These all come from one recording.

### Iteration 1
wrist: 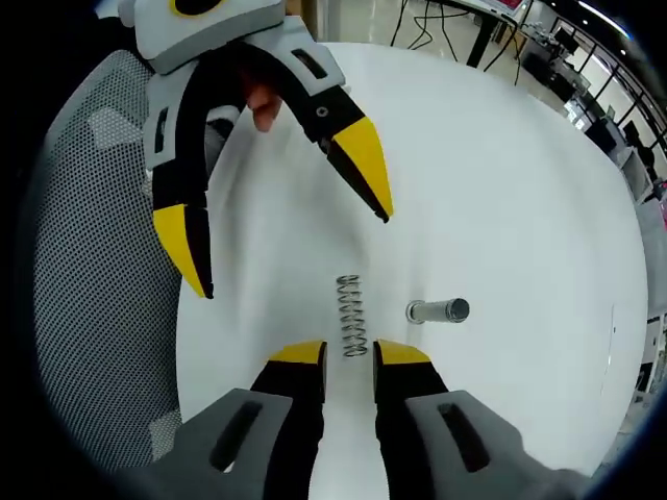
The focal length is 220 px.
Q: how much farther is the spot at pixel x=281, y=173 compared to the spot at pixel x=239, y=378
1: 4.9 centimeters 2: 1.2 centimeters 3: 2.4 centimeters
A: 1
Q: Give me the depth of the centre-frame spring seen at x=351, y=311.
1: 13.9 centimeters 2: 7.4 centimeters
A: 1

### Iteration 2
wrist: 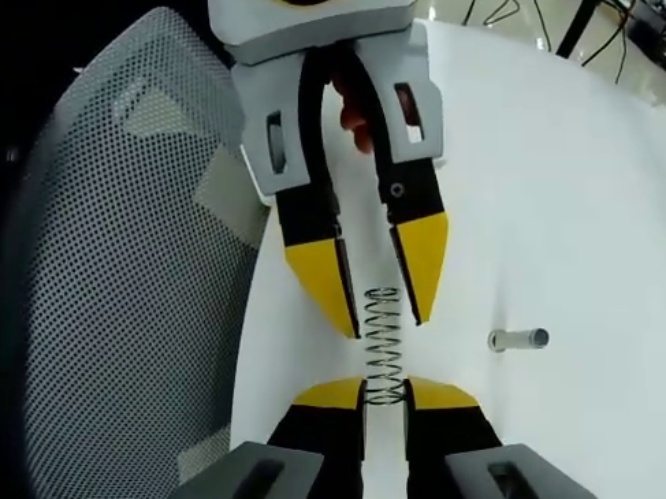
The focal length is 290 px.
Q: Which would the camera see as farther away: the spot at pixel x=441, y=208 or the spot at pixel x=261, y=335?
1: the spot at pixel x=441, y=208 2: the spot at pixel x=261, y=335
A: 2

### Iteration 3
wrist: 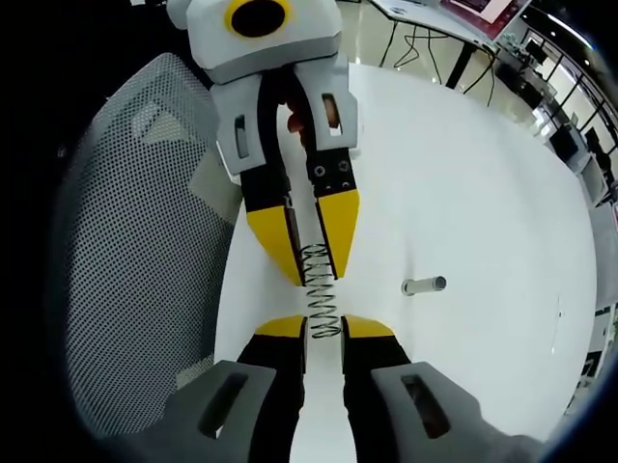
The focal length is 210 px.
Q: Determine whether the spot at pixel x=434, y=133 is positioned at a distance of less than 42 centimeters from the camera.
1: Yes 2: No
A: 1
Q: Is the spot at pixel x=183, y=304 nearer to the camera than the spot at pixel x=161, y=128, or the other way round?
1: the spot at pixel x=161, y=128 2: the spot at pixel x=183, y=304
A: 1
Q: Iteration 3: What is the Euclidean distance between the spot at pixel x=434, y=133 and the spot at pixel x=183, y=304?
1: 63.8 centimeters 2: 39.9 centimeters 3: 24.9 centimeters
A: 2
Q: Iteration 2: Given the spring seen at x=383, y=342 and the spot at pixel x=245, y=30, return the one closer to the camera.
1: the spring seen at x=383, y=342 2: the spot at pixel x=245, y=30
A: 2
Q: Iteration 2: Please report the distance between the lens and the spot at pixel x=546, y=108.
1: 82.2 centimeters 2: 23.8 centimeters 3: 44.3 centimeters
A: 2
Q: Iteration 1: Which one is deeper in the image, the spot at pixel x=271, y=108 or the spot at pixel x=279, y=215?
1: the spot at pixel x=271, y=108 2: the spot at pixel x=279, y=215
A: 2
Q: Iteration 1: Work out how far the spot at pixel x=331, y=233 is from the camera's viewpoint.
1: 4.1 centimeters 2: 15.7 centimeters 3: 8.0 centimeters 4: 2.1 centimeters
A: 2
